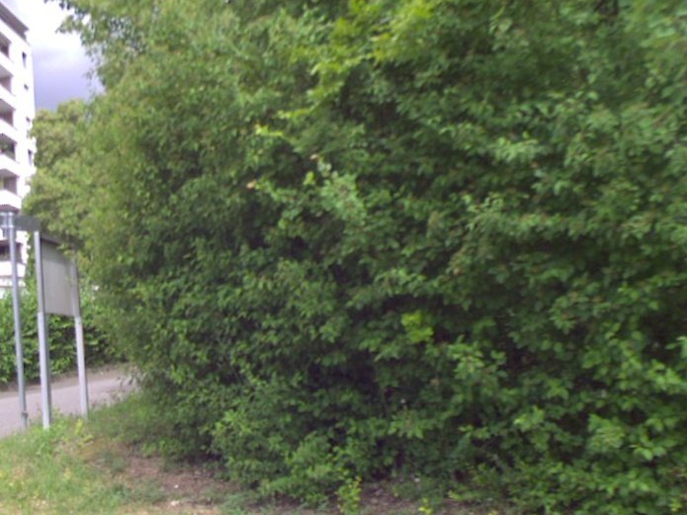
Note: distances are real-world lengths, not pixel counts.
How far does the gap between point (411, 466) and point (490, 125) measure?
7.45 feet

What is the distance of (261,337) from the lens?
6953 millimetres

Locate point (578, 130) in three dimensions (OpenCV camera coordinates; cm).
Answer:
(113, -60, 548)

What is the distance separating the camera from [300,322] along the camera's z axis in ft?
21.3

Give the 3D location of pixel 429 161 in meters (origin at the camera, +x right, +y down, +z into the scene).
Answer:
(0.44, -0.51, 5.83)

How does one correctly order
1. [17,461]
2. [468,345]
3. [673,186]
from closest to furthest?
[673,186] → [468,345] → [17,461]

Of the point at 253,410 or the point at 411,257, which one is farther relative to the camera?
the point at 253,410

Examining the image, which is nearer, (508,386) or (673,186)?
(673,186)

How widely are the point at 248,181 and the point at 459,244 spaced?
131 centimetres

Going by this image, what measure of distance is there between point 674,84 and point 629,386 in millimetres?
1870

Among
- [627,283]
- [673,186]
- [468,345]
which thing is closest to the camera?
[673,186]

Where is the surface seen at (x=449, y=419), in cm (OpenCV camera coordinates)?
(62, 97, 632)

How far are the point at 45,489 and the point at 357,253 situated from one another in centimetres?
366

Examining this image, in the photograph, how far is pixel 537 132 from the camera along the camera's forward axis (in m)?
5.64

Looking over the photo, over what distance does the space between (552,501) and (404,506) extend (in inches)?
37.2

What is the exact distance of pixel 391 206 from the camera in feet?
19.3

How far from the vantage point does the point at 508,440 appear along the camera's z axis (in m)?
6.97

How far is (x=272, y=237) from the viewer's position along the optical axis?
21.6 feet

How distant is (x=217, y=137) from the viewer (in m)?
6.24

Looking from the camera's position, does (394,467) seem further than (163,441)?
No

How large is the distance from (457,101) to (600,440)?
205 centimetres

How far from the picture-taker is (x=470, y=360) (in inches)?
236

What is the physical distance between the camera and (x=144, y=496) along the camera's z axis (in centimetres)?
724
